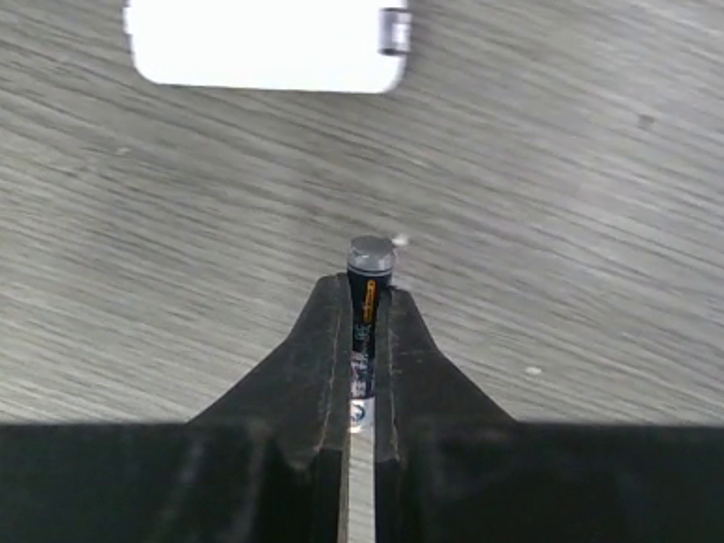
Prompt: the depth at the surface at x=185, y=344 in cm? Just the number.
Response: 19.1

Prompt: Is the gap between the camera and the surface at x=400, y=120 smaller than 7.9 centimetres?
Response: no

Prompt: Camera-to-surface at x=73, y=17 range in cm? Just the number.
Response: 16.0

Prompt: What's the z-distance of the surface at x=670, y=30 from the camera in cm? Just the number.
Response: 15.5

